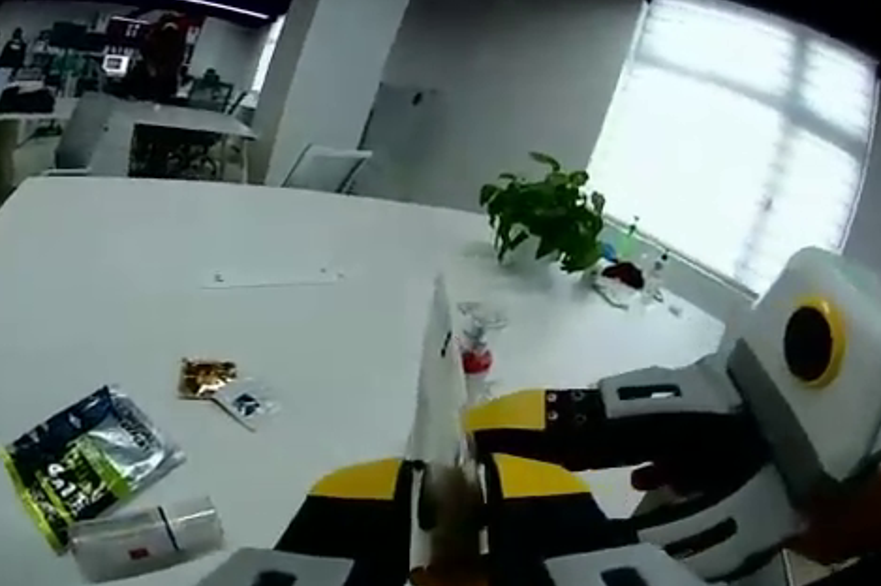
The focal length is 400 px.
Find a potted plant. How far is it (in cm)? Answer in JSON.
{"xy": [549, 211], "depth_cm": 100.5}
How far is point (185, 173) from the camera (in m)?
3.087
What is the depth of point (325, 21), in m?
2.346
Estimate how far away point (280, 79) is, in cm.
254.0
